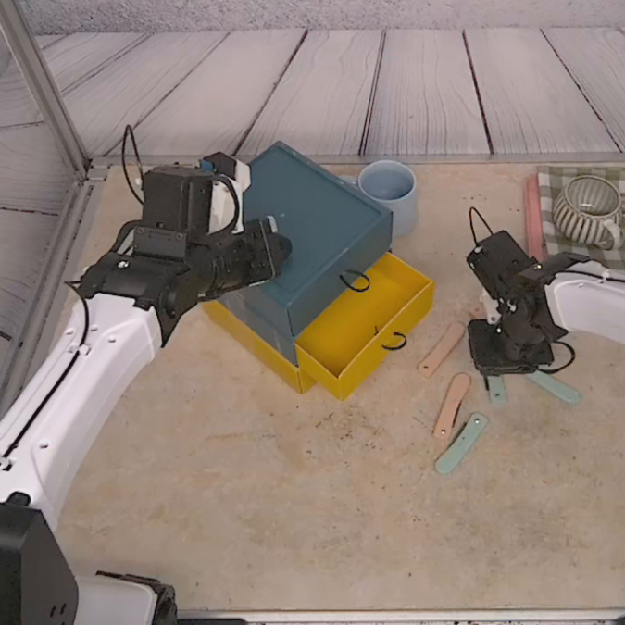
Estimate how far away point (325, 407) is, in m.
0.94
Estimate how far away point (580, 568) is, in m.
0.81
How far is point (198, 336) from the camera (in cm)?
101.2
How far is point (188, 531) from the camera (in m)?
0.84
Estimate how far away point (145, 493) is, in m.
0.87
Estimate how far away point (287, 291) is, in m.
0.80
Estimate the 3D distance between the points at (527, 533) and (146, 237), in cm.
56.6
